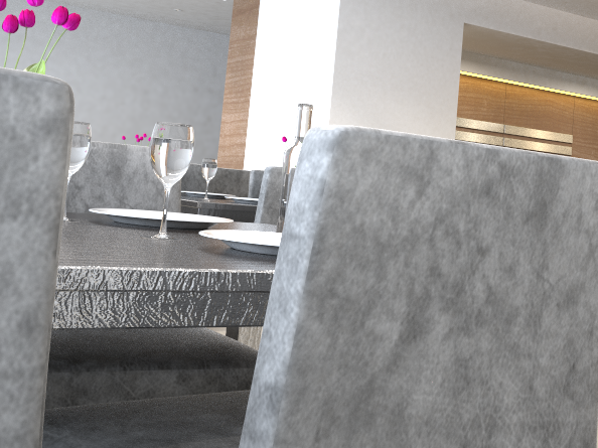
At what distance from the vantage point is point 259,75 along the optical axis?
760cm

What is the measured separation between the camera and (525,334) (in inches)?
31.2

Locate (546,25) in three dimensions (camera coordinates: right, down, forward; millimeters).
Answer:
(2219, -1767, 7738)

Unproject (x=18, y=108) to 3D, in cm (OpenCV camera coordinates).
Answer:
(-14, -6, 46)

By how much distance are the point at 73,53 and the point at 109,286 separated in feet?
32.5

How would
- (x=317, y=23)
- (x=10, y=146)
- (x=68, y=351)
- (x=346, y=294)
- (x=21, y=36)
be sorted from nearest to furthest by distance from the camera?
1. (x=10, y=146)
2. (x=346, y=294)
3. (x=68, y=351)
4. (x=317, y=23)
5. (x=21, y=36)

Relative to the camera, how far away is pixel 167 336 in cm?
143

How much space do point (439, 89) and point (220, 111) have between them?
4.55m

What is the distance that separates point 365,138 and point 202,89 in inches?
416

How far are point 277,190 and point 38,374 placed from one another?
7.10 feet

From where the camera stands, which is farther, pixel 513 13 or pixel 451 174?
pixel 513 13

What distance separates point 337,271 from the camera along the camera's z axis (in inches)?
25.7

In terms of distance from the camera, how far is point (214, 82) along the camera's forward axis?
1108cm

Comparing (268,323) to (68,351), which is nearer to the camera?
(268,323)

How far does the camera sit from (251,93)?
303 inches

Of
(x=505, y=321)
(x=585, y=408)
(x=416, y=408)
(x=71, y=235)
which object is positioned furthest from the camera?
(x=71, y=235)

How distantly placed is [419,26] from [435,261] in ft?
21.5

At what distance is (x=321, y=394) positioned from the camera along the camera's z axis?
0.67 meters

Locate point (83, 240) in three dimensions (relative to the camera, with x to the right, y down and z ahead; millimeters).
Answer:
(-230, 16, 977)

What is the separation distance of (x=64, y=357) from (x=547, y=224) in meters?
0.75

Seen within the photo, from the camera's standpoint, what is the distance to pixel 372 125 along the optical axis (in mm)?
6836

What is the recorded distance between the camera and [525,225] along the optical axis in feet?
2.51

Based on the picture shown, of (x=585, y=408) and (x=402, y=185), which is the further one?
(x=585, y=408)
